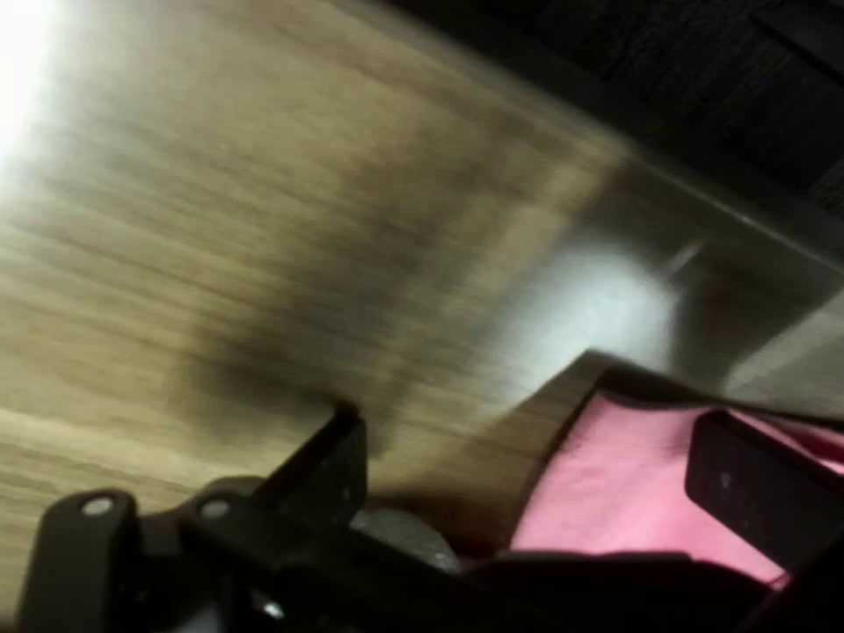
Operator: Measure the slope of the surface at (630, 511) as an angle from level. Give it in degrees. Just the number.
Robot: 5
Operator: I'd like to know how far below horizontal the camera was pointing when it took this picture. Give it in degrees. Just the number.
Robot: 48
